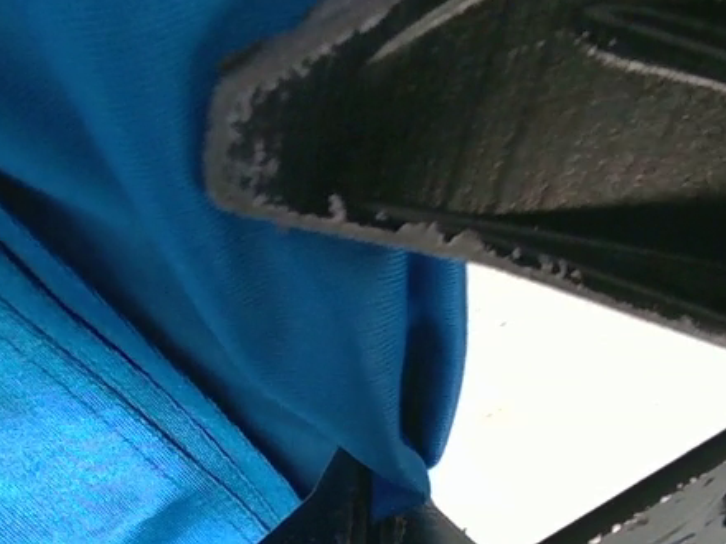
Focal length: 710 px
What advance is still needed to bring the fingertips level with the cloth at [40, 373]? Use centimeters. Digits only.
0.5

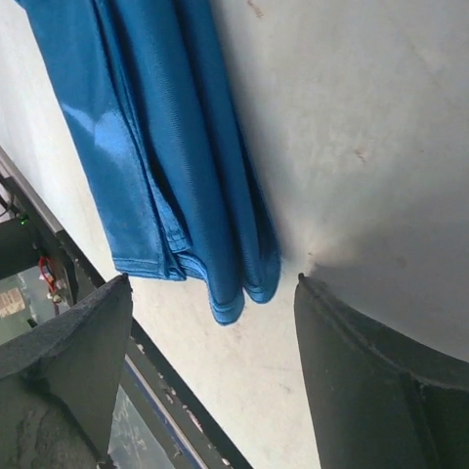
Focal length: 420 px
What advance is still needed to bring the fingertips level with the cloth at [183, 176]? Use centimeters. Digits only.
2.9

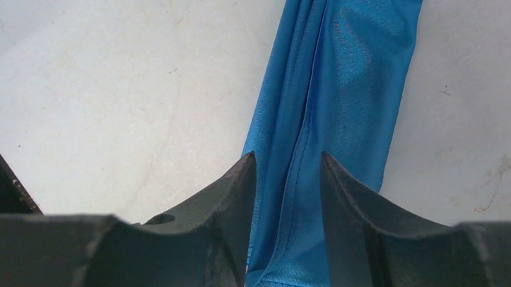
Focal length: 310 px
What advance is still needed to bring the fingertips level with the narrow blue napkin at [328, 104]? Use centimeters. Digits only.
4.0

